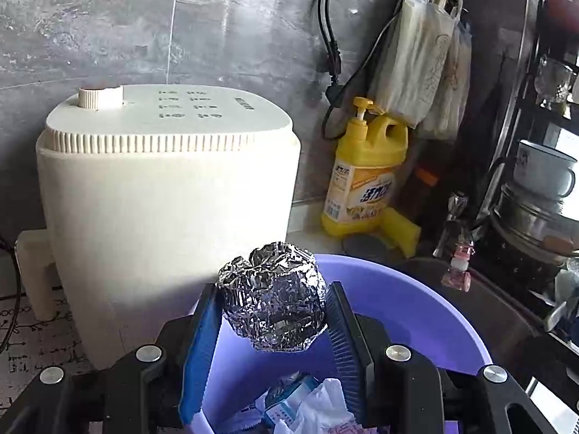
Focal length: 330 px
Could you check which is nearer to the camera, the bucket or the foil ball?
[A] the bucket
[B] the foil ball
[B] the foil ball
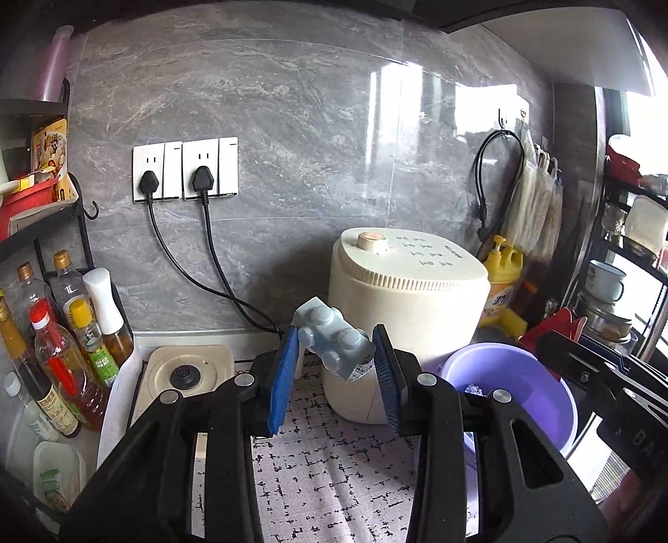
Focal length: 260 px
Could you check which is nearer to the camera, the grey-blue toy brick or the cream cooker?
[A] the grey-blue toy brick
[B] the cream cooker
[A] the grey-blue toy brick
